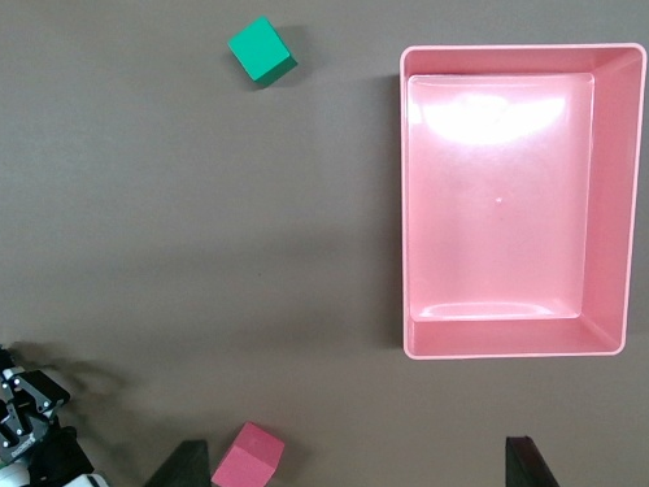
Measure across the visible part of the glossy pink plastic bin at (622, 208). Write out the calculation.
Physical span ≈ 32.1 cm
Edges: (522, 46), (525, 357)
Apparent span = sqrt((525 - 522)^2 + (357 - 46)^2) = 311 px
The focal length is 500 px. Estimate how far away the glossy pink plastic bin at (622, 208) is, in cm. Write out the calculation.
Distance from the camera = focal length * physical span / apparent span = 500 * 32.1 / 311 = 51.6 cm
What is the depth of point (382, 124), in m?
0.590
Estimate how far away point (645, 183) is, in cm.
60.3
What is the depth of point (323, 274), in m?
0.627
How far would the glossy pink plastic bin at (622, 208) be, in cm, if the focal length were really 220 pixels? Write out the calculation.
Distance from the camera = focal length * physical span / apparent span = 220 * 32.1 / 311 = 22.7 cm
